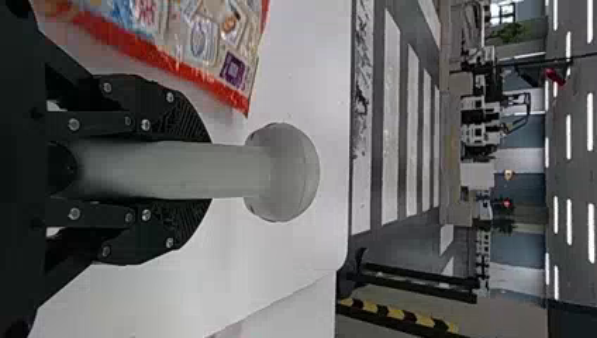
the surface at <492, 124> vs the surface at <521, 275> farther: surface at <521, 275>
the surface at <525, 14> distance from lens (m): 11.67
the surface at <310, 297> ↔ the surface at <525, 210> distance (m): 14.57
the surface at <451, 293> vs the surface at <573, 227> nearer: surface at <451, 293>
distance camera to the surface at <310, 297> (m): 0.58
